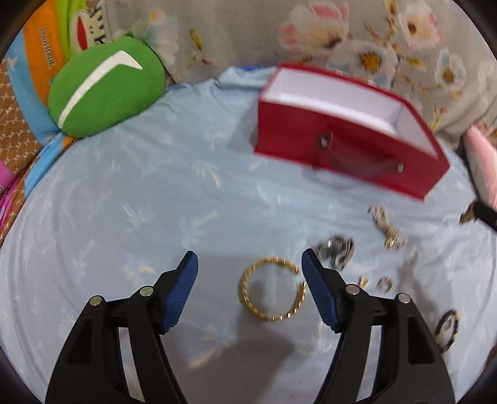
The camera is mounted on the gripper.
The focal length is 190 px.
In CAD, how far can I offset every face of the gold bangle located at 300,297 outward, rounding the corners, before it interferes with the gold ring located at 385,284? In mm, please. 81
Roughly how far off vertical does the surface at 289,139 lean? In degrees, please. 2
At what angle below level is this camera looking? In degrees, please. 50
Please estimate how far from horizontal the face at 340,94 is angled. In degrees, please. 71
